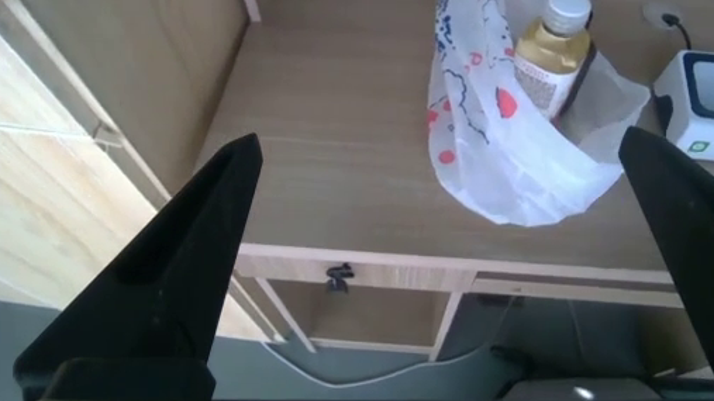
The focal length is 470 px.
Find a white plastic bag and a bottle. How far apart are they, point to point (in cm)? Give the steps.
White plastic bag: pixel (525, 176), depth ≈ 43.0 cm
Bottle: pixel (554, 44), depth ≈ 42.8 cm
Difference in the image plane ≈ 12.3 cm
Depth difference = 43.0 - 42.8 = 0.2 cm
Straight-line distance = √(difference in the image plane² + depth difference²) = √(12.3² + 0.2²) = 12.3 cm
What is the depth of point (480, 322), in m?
1.134
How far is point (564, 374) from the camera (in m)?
1.070
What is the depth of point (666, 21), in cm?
66.7
